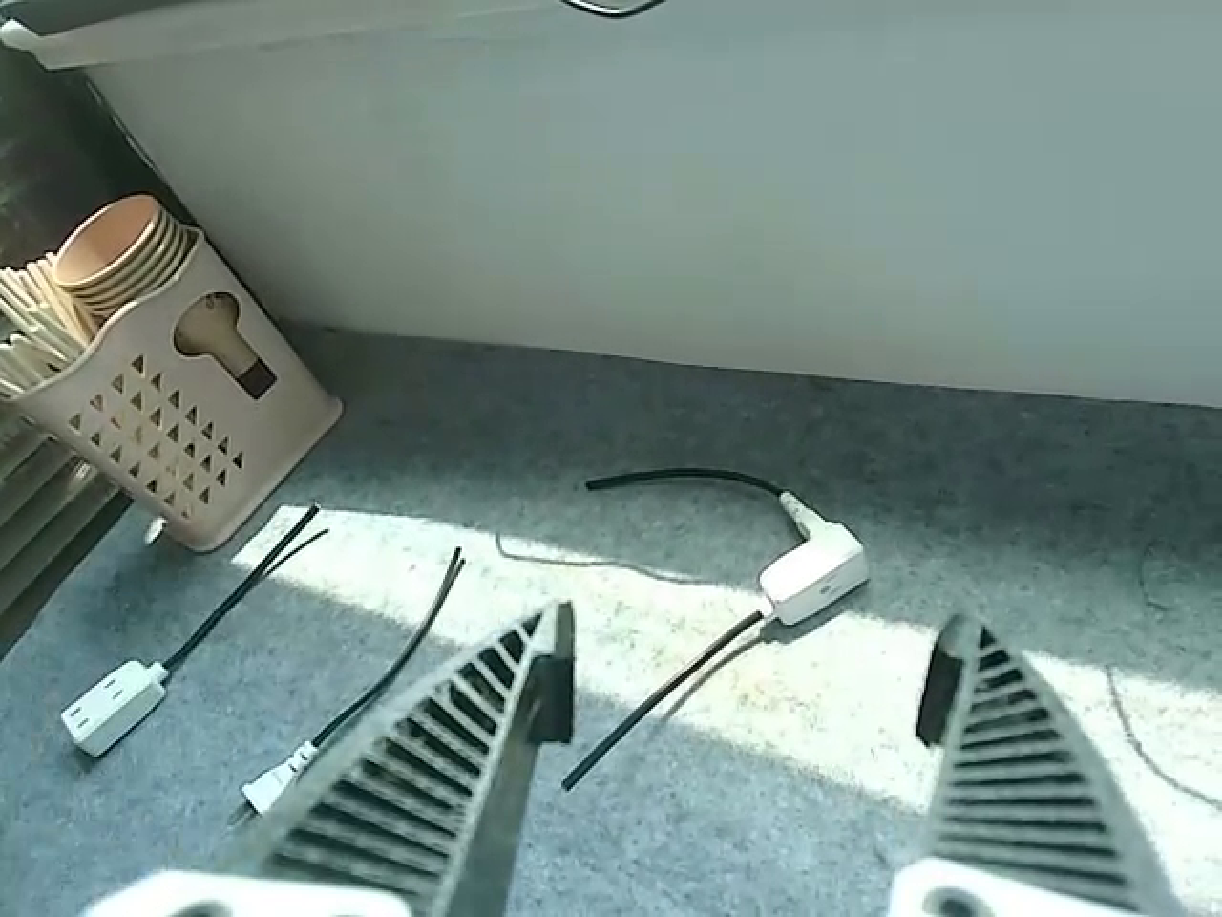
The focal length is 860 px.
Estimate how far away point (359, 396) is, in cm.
61.4
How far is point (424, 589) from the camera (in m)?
0.49
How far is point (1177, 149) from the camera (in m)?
0.32
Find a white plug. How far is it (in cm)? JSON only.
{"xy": [107, 711], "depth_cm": 48.7}
